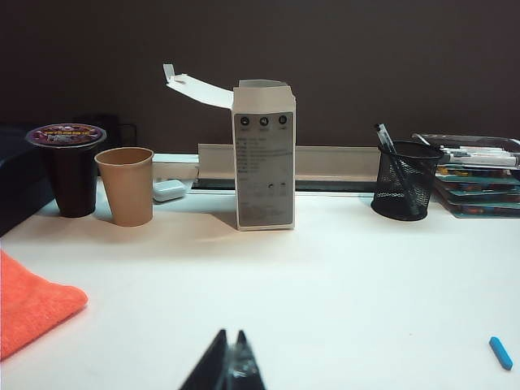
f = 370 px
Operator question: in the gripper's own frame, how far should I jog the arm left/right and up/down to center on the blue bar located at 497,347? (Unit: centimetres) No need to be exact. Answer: 21 right / 19 down
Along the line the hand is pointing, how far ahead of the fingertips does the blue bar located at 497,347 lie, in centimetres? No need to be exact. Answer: 16
